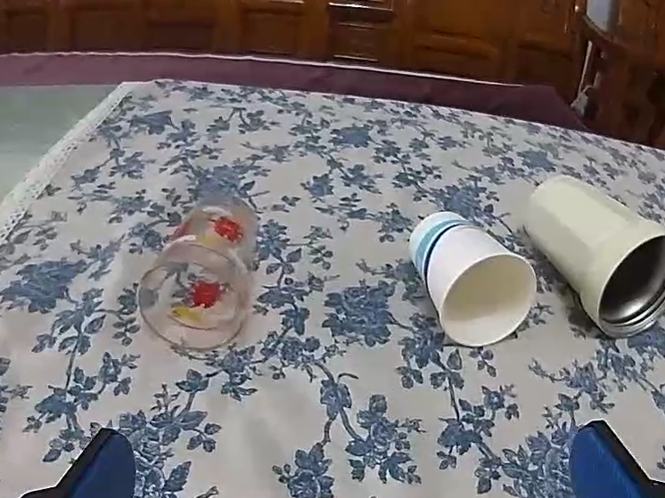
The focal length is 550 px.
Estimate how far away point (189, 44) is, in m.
1.270
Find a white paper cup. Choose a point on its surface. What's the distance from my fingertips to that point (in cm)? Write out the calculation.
Where the fingertips would meet: pixel (352, 419), depth ≈ 13.1 cm
White paper cup: pixel (480, 288), depth ≈ 34.7 cm
Ahead = object depth - fingertip depth = 34.7 - 13.1 = 21.6 cm
Right of the fingertips ≈ 8.2 cm
Down from the fingertips ≈ -2.7 cm
Distance = √(ahead² + right² + down²) = √(21.6² + 8.2² + (-2.7)²) = 23.3 cm
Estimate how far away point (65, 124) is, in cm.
58.2
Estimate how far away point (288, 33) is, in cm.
127.1
